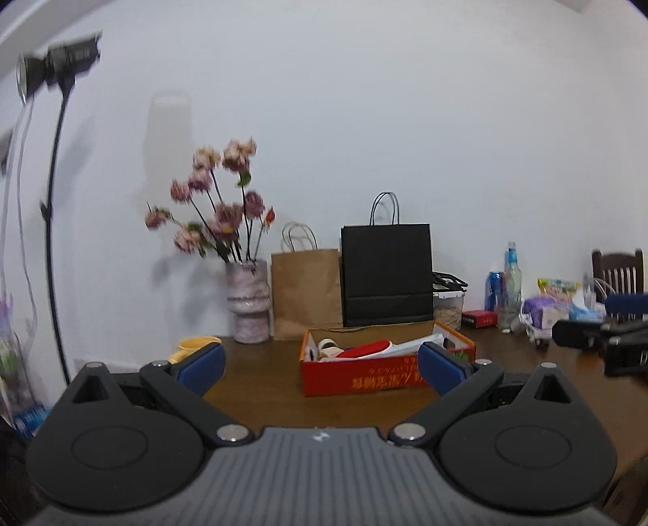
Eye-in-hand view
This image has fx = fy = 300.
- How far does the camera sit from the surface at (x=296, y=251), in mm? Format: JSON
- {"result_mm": 907}
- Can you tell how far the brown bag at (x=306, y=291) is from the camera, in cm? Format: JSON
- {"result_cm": 88.9}
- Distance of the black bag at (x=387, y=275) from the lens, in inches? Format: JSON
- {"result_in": 33.0}
